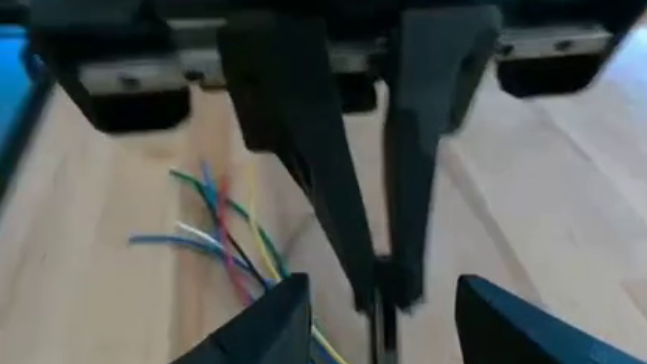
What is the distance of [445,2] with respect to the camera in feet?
0.50

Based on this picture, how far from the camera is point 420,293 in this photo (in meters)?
0.13

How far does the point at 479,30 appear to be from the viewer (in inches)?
5.50

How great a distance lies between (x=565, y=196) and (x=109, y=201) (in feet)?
0.88

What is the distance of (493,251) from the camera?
26.5 centimetres

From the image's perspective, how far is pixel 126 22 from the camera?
141 millimetres

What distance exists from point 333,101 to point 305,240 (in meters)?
0.14

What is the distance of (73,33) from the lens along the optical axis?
14.0cm

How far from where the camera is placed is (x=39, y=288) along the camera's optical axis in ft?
0.80

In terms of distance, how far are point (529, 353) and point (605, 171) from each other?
29.4cm

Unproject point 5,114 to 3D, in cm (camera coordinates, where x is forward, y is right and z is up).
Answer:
(36.3, -22.3, 4.7)

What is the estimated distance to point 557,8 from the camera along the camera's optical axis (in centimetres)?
15.9

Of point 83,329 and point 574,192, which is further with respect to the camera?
point 574,192

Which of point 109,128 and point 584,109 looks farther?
point 584,109

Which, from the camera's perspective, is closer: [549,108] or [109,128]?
[109,128]

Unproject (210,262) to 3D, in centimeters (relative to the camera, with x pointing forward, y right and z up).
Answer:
(25.8, -5.7, -4.1)

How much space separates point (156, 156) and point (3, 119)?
0.402 ft

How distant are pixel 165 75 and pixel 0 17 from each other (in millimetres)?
428

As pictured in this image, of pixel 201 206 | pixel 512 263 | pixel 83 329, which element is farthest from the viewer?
pixel 201 206

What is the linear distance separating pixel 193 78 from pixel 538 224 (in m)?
0.21

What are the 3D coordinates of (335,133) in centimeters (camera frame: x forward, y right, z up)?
(13.7, 0.3, 1.3)

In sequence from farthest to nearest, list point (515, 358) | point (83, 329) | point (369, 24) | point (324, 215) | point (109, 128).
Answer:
point (83, 329), point (109, 128), point (369, 24), point (324, 215), point (515, 358)

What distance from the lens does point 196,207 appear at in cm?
29.0
